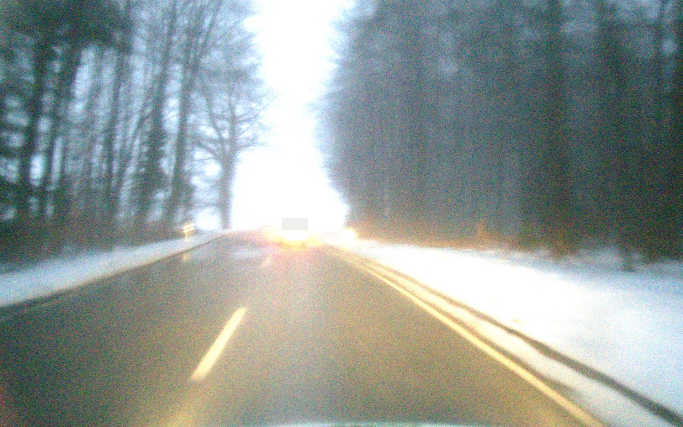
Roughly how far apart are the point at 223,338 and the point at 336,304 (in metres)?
3.52

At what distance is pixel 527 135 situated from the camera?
716 inches

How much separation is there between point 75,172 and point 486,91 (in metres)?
18.6

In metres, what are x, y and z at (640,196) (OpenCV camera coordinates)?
(7.55, -0.33, 14.76)

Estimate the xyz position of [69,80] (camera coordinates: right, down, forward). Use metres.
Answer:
(-8.95, -3.97, 18.53)

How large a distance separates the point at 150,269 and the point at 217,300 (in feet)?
19.8

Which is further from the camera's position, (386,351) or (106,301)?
(106,301)

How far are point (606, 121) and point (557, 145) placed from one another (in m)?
3.52

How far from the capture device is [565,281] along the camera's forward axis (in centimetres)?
1066

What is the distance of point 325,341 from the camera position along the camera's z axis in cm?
721

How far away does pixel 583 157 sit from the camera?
16941 mm

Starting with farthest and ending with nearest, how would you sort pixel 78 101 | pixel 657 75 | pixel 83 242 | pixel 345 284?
pixel 83 242, pixel 78 101, pixel 657 75, pixel 345 284

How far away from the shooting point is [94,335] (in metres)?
7.25

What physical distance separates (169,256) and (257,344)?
12760 mm

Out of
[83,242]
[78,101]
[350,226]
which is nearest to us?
[78,101]

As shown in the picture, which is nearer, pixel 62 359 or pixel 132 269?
pixel 62 359

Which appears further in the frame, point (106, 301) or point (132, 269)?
point (132, 269)

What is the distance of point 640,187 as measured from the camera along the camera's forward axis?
584 inches

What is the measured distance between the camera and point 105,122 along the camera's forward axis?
2679 cm

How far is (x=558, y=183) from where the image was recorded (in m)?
17.5

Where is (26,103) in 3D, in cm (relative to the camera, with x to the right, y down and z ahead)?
(-1015, -320, 1816)

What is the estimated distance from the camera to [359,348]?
6.94 m

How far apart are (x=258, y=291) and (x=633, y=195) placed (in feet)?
28.5
